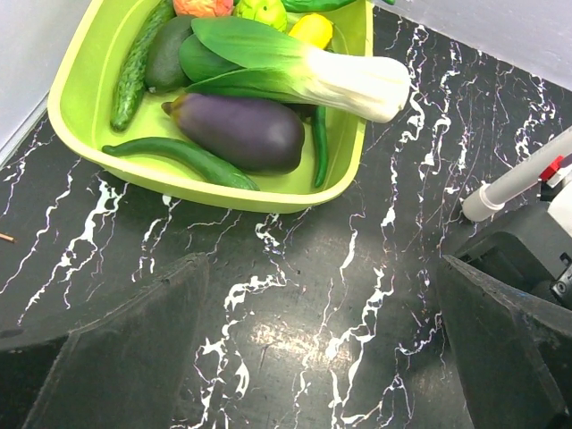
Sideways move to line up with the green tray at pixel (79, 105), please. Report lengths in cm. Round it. With respect to the gripper tips, the lateral displacement of the green tray at pixel (79, 105) is 22 centimetres left.
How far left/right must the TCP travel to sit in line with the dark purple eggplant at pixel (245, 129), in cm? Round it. To line the gripper up with the dark purple eggplant at pixel (245, 129), it needs to move 8 centimetres left.
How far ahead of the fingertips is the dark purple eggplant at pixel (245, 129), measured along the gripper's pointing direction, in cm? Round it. Along the tool axis, the dark purple eggplant at pixel (245, 129) sits beyond the tool tip by 22 centimetres.
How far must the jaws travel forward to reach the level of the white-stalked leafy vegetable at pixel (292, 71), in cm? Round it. Ignoring sideways offset, the white-stalked leafy vegetable at pixel (292, 71) is ahead of the fingertips along the approach axis by 26 centimetres.
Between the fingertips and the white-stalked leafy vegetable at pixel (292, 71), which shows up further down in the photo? In the photo, the fingertips appear further down.
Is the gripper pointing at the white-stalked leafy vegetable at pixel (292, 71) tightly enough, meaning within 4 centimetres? No.
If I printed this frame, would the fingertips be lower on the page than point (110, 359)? No.
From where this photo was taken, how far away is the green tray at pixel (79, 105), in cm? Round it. The camera's distance to the green tray at pixel (79, 105) comes out to 35 centimetres.
